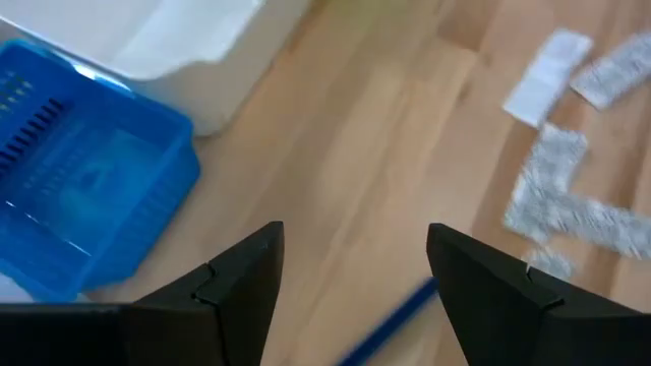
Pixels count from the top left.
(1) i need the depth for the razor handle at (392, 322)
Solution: Around 19.4 cm
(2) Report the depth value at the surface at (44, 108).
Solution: Around 24.6 cm
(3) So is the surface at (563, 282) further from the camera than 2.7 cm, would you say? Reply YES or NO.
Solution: YES
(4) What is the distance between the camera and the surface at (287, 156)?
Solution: Around 24.3 cm
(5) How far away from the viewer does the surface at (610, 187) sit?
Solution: Around 22.3 cm
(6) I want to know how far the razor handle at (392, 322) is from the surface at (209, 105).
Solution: Around 18.0 cm
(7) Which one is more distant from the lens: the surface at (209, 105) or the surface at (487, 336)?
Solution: The surface at (209, 105)
